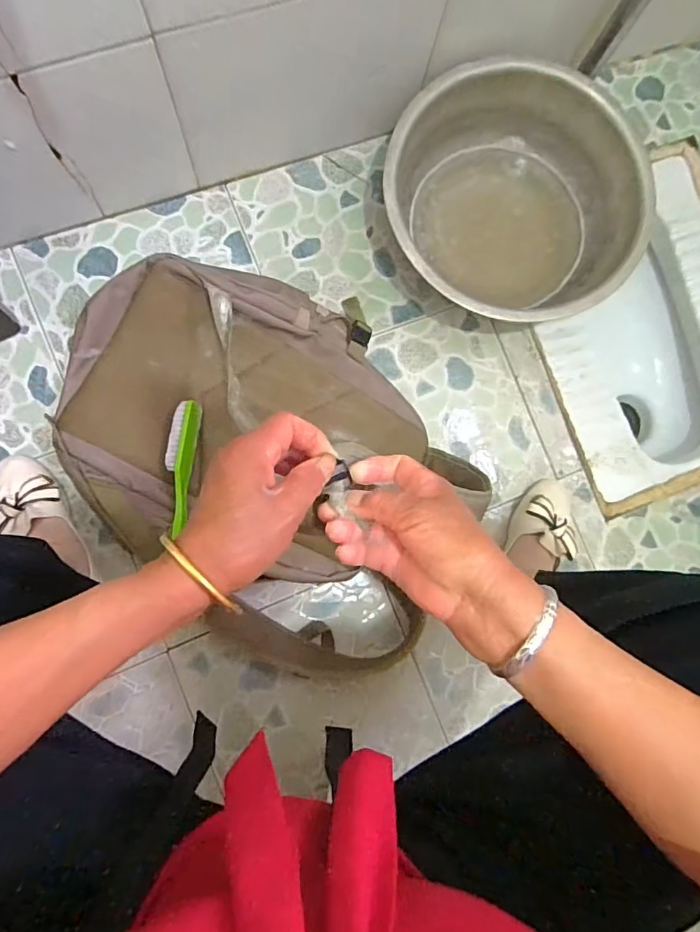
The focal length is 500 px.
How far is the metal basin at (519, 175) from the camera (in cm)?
70.2
